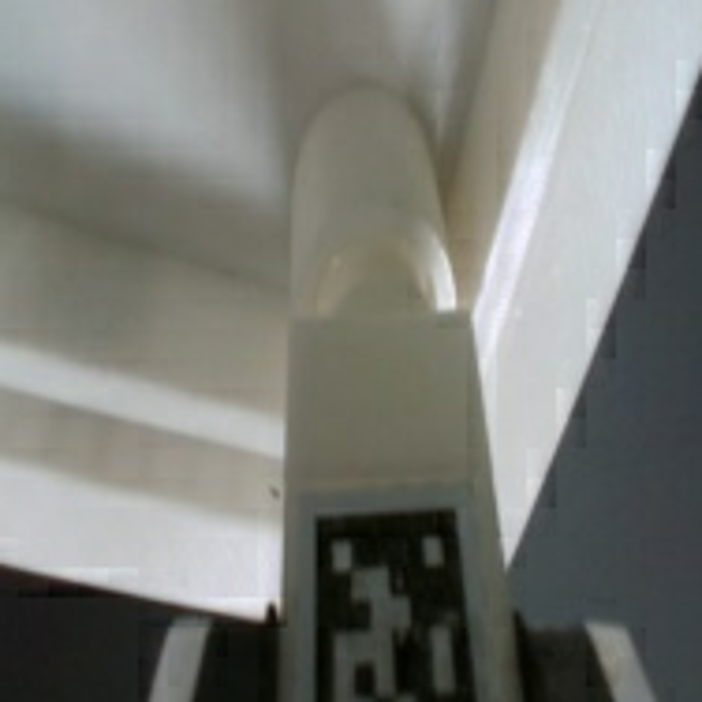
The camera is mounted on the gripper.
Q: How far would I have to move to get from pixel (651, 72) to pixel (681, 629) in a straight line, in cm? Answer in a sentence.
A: The distance separating pixel (651, 72) and pixel (681, 629) is roughly 15.5 centimeters.
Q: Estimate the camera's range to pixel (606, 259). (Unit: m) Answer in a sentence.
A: From the viewpoint of this photo, pixel (606, 259) is 0.113 meters away.
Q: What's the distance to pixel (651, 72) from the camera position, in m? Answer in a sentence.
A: Pixel (651, 72) has a depth from the camera of 0.100 meters.
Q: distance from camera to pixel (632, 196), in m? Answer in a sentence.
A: Seen from the camera, pixel (632, 196) lies at a depth of 0.108 meters.
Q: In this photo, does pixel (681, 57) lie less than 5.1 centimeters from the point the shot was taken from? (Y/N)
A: N.
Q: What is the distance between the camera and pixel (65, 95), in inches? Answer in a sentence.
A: The depth of pixel (65, 95) is 4.9 inches.
